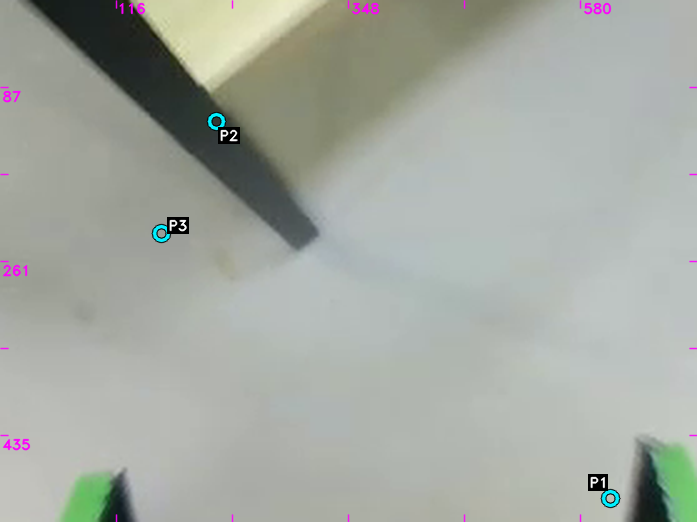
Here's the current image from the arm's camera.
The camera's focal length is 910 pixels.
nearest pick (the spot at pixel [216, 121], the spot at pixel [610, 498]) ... spot at pixel [216, 121]
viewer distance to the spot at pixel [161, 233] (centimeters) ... 33.6
